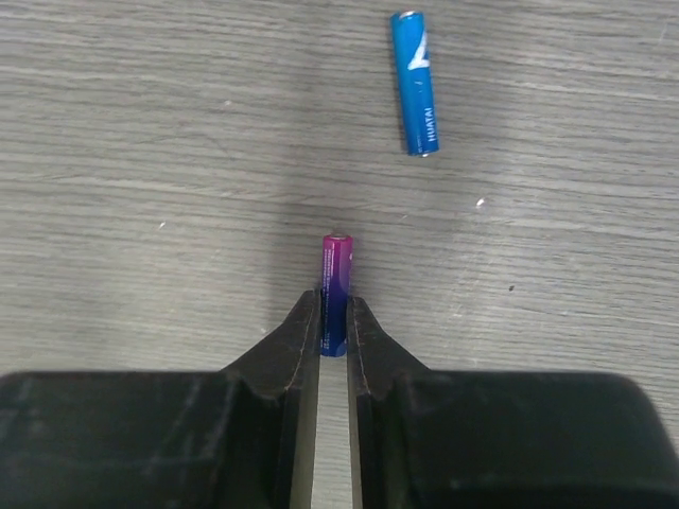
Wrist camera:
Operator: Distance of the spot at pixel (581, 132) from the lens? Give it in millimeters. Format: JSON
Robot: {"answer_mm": 137}
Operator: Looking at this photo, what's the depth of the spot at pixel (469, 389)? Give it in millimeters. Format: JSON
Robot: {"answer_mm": 34}
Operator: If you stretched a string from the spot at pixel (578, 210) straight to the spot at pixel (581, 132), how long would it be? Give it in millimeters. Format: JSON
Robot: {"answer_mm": 26}
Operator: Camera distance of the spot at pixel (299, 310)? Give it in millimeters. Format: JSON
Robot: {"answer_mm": 125}
